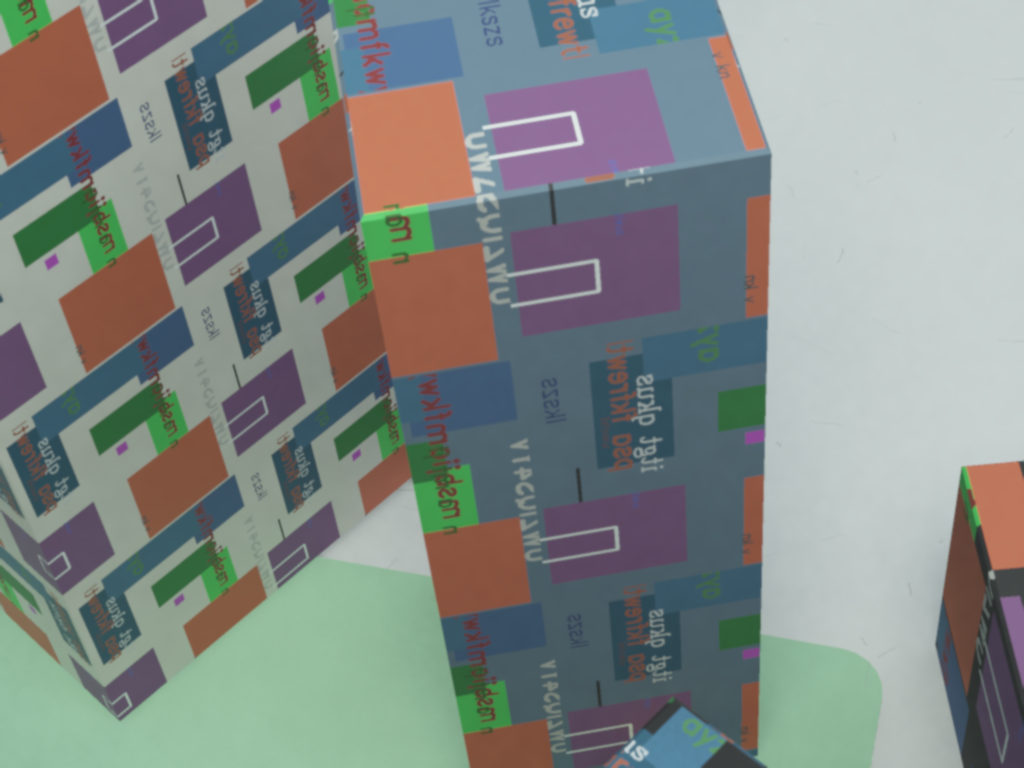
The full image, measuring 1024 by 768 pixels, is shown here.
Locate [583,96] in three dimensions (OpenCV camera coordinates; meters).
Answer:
(0.012, -0.048, 0.324)

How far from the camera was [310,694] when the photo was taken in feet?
1.573

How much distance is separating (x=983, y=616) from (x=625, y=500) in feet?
0.297

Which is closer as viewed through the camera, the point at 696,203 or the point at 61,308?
the point at 696,203

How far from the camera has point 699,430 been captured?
0.363m

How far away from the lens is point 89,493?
0.426 meters

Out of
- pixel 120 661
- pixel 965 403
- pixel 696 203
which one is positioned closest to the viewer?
pixel 696 203

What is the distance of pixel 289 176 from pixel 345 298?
1.79 inches

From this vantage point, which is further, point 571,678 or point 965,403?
point 965,403

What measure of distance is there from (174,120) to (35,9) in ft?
0.150

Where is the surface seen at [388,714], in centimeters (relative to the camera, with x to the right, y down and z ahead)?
(-3.0, 8.0, 47.4)

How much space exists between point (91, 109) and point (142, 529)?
0.377 feet

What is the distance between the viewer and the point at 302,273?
17.38 inches

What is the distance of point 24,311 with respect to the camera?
0.383 meters

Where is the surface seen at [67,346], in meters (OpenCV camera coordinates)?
(-0.091, -0.008, 0.397)

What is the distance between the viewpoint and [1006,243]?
0.560 m

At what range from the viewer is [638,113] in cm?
32.0

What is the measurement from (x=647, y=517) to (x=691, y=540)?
1.3cm

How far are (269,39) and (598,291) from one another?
106 millimetres

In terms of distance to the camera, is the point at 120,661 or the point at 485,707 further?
the point at 120,661

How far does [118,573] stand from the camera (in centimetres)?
44.8

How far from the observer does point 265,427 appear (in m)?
0.461

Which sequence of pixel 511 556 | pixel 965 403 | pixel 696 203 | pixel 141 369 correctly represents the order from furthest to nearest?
pixel 965 403 → pixel 141 369 → pixel 511 556 → pixel 696 203
